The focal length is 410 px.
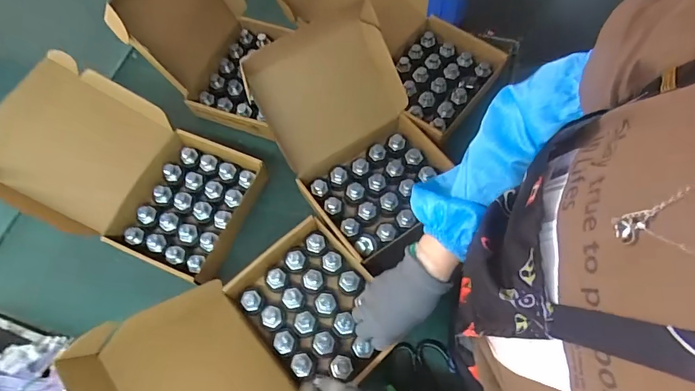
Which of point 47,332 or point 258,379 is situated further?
point 47,332

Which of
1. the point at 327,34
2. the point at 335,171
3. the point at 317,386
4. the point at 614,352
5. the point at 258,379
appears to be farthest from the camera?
the point at 335,171

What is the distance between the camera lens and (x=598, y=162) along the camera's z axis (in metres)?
0.253

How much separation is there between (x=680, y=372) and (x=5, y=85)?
1280mm

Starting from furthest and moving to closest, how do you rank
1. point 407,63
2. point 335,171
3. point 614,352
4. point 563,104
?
point 407,63 → point 335,171 → point 563,104 → point 614,352

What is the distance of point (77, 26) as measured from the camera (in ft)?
4.176

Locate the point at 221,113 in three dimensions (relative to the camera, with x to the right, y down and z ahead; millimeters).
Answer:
(-220, -142, 693)

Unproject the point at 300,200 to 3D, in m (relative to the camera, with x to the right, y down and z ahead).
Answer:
(-0.079, 0.007, 0.675)

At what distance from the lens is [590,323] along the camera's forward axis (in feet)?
0.734

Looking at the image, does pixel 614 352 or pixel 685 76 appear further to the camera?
pixel 685 76

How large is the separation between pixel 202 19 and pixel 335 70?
328 millimetres

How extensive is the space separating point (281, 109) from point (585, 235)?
1.548ft

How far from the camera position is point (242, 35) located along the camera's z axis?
77.9 centimetres

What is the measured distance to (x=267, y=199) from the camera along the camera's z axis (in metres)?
0.669

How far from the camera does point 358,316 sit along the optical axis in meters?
0.534

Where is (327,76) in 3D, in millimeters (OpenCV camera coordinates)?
(-31, -184, 620)

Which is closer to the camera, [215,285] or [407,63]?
[215,285]

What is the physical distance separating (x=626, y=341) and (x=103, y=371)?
452 millimetres

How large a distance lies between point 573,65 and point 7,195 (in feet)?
2.268

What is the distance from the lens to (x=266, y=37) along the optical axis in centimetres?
77.8

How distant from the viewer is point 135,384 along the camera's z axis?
0.423 meters

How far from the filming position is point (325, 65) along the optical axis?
611 mm

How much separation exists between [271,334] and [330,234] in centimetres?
16.6
